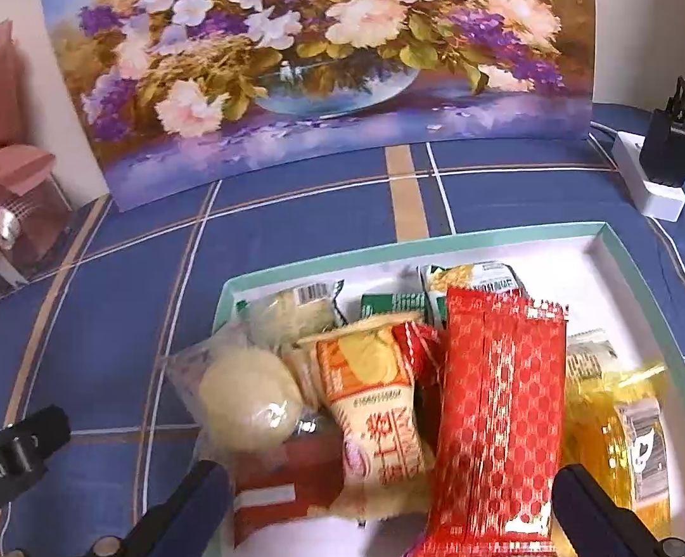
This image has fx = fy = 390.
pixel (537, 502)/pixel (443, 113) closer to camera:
Pixel (537, 502)
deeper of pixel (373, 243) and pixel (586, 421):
Pixel (373, 243)
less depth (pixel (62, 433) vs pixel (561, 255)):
Pixel (62, 433)
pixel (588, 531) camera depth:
0.065 metres
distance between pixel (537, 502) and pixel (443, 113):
0.374 metres
